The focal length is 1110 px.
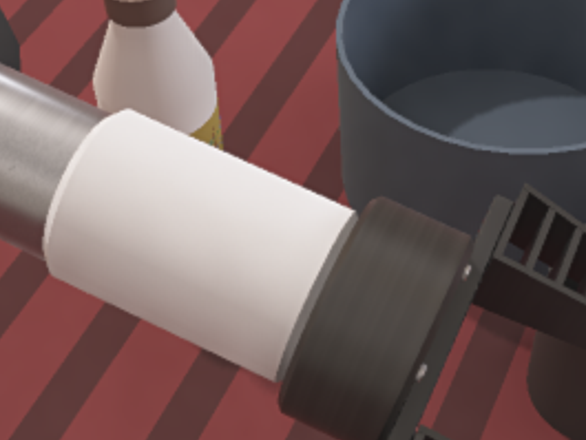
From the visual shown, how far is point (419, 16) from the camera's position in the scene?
2.041 ft

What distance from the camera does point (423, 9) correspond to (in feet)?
2.036

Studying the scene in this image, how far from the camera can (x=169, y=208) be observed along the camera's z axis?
28.7cm

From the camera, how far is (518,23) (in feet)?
2.080

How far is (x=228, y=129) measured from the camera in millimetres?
640

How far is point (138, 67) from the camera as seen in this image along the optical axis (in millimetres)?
472

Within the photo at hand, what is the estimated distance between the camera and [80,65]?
0.684 metres

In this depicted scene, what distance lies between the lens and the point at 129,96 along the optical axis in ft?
1.568
